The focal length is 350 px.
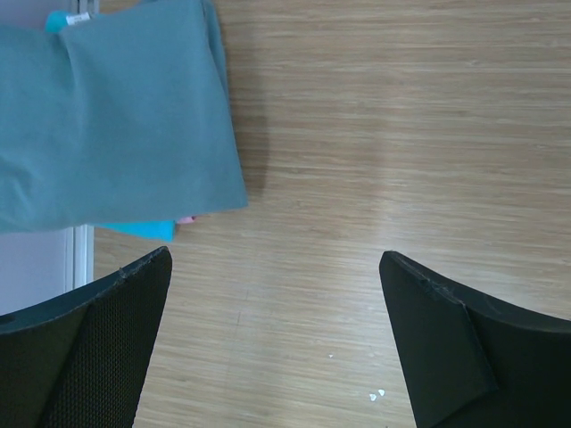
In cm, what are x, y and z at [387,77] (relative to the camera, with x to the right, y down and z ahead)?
(9.7, -13.3, 33.3)

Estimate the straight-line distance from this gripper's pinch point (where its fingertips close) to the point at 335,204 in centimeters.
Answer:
21.1

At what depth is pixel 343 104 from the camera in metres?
0.342

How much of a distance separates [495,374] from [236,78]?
34.9cm

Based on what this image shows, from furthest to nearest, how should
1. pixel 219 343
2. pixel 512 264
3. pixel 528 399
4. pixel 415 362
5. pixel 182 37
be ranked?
pixel 219 343 > pixel 512 264 > pixel 182 37 > pixel 415 362 > pixel 528 399

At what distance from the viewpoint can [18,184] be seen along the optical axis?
0.957 feet

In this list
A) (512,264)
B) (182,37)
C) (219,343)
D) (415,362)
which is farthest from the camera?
(219,343)

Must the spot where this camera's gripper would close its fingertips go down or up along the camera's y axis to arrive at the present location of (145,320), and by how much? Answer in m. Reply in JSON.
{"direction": "down", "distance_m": 0.019}

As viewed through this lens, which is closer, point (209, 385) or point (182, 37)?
point (182, 37)

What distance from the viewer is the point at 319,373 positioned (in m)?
0.367

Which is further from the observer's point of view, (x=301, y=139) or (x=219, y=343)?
(x=219, y=343)

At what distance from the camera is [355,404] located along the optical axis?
0.362 meters

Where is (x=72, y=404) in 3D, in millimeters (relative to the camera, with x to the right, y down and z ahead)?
(-49, 43, 79)

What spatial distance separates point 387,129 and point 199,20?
0.193 meters

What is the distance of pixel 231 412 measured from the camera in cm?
38.9

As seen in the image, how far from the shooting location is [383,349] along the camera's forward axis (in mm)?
353

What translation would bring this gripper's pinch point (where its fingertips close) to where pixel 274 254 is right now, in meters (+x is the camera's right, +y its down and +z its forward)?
(-0.009, 0.022, 0.217)

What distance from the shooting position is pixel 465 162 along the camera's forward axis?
0.326 meters

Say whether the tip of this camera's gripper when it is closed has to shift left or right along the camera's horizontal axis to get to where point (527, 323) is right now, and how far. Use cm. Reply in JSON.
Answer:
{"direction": "right", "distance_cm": 5.5}

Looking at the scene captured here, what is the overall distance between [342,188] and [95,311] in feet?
0.935

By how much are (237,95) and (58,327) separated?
12.72 inches

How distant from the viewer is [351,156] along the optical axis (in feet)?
1.131

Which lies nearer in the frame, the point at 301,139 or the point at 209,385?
the point at 301,139

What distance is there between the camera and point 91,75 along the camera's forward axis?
0.998 ft

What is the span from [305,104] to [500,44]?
0.184 metres

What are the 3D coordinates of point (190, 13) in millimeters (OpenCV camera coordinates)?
(-80, -168, 289)

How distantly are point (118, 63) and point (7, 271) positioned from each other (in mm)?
262
